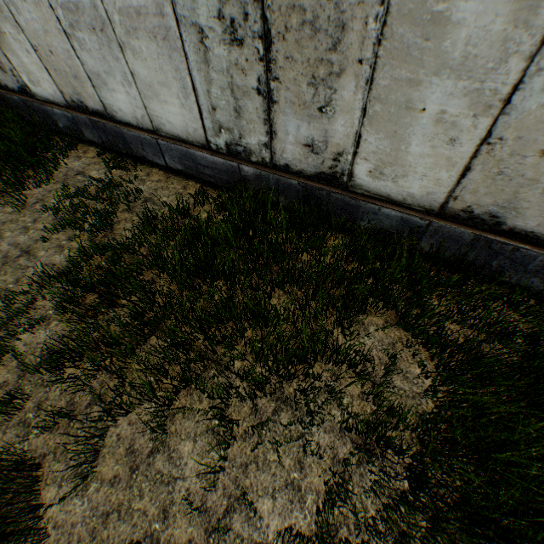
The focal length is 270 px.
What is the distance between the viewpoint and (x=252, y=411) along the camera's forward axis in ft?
10.3

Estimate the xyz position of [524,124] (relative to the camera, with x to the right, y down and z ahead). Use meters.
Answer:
(2.29, -1.34, 2.47)

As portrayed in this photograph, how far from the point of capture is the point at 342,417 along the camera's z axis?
9.45 ft

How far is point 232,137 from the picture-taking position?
4.23 metres

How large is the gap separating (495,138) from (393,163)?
0.96 meters

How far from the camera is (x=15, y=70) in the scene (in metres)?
5.71

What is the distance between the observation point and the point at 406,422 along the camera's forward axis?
9.82ft

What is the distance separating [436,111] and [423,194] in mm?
975

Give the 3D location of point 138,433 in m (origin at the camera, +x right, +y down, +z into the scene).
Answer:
(-1.51, 1.83, 3.08)

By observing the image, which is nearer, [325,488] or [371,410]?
[325,488]

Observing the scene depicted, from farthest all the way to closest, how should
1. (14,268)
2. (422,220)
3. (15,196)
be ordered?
(15,196) → (14,268) → (422,220)

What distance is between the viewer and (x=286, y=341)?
325cm

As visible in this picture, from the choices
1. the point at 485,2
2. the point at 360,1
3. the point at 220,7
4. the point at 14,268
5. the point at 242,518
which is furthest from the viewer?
the point at 14,268

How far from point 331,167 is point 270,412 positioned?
3.25 m

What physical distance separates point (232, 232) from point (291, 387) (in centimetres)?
225

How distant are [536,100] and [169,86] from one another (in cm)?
439

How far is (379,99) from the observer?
9.43 feet

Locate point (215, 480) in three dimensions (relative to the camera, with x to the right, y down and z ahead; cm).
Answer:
(-58, 215, 281)

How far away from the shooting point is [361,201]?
12.8 feet

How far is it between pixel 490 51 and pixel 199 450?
4621 millimetres

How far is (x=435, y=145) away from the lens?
295 centimetres

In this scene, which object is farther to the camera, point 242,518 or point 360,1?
point 242,518

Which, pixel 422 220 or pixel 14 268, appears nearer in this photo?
pixel 422 220
